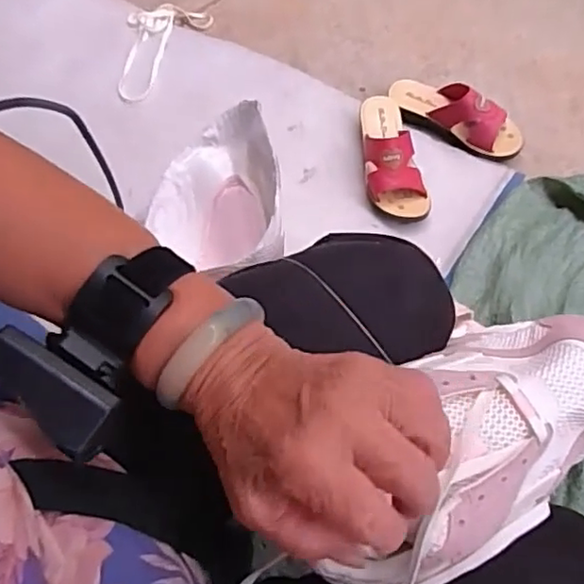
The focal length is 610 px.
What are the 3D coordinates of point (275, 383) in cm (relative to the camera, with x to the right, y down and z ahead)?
(-0.7, 4.1, 27.6)

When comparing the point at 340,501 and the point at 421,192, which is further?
the point at 421,192

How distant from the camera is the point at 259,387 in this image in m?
0.276

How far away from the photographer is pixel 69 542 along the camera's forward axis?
295 mm

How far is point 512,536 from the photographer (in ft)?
1.108

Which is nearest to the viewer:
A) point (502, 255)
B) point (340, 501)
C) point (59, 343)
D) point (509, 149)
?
point (340, 501)

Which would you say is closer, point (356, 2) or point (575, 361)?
point (575, 361)

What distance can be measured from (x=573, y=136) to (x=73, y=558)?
3.150 ft

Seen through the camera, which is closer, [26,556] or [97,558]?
[26,556]

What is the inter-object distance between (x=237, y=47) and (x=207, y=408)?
0.963 m

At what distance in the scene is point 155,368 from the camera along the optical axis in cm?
29.3

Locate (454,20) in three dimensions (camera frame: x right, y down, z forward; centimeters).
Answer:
(30.7, -51.1, 114.2)

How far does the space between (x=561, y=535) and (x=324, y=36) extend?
1003 millimetres

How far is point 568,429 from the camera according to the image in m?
0.346

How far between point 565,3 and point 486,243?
0.535 m

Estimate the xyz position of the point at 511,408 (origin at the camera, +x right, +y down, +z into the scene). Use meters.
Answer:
(0.125, 0.066, 0.341)

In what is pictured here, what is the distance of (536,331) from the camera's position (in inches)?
15.31

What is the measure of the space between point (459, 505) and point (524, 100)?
2.928ft

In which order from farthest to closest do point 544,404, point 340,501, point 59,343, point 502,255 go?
1. point 502,255
2. point 544,404
3. point 59,343
4. point 340,501

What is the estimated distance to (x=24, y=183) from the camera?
306 millimetres

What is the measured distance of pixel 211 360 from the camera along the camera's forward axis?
0.283 metres

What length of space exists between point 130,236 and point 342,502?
0.165m

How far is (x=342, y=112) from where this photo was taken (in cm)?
102.5
